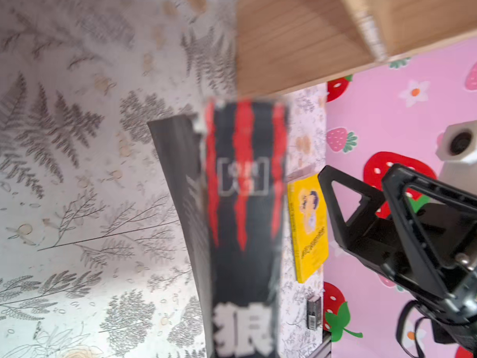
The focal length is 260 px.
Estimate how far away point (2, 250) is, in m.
0.194
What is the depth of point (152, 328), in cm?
29.4
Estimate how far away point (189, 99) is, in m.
0.330
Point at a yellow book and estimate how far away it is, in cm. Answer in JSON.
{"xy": [307, 203], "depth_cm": 57.0}
